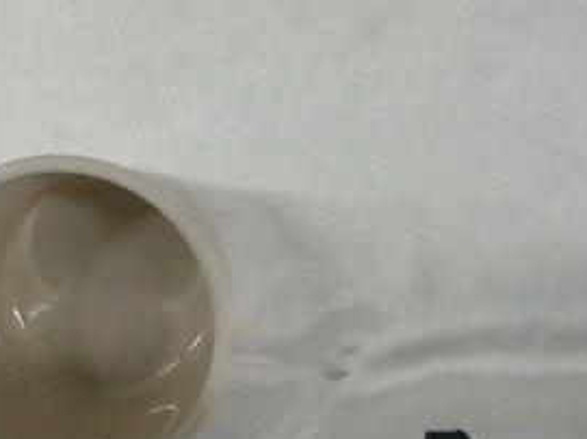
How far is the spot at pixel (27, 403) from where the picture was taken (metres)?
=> 0.28 m
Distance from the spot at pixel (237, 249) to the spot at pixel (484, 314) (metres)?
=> 0.09 m
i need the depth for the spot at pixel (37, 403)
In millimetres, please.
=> 284 mm
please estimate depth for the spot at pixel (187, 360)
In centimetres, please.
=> 31 cm
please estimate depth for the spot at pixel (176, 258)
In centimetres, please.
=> 31 cm
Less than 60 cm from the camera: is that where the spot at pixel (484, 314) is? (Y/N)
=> Y
